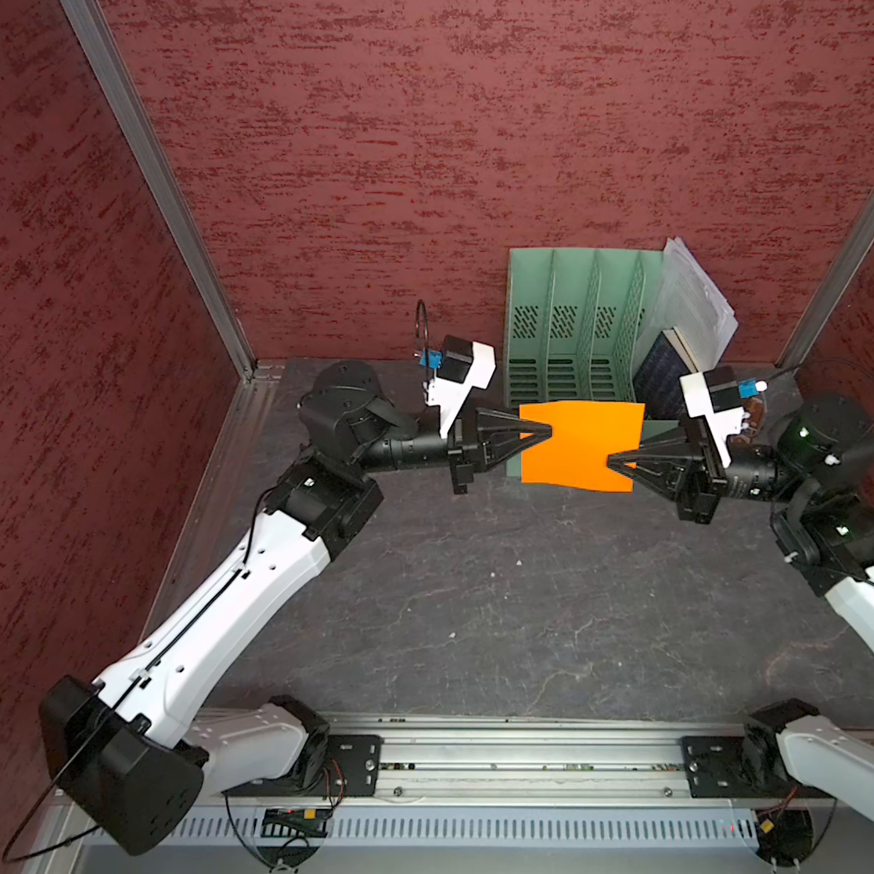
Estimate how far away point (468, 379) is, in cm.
50.0
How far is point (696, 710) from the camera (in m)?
0.81
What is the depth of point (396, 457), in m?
0.55
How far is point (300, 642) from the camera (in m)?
0.86
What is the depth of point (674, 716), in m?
0.80
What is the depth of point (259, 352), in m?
1.25
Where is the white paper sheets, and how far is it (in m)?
(683, 299), 1.008 m
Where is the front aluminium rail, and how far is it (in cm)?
(469, 767), 76.7 cm
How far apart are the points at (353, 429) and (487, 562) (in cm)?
51.9
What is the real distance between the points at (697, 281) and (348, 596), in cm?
77.8
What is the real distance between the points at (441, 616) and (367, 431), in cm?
48.8
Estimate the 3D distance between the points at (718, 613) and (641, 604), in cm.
12.0
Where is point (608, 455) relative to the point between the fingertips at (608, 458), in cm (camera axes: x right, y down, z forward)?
0.0, -0.3, -0.1
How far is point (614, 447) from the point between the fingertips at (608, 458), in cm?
1.5
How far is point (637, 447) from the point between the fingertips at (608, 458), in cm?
3.2
